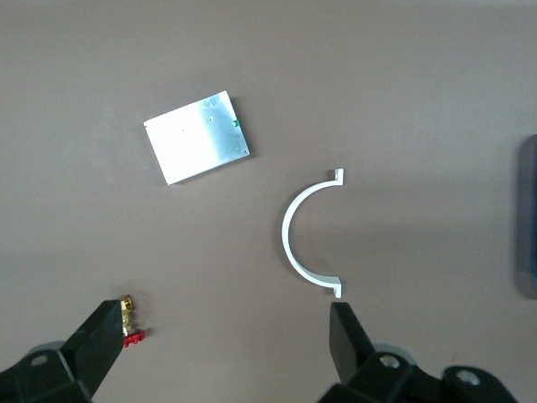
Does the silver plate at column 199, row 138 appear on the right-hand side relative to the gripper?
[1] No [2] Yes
1
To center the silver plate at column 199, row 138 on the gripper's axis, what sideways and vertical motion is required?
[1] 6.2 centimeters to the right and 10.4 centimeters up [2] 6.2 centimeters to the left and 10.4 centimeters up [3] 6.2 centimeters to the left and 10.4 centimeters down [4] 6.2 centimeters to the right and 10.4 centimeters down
2
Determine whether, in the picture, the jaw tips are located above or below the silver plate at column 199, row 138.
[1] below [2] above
1
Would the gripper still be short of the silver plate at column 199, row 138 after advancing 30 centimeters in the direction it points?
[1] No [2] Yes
2
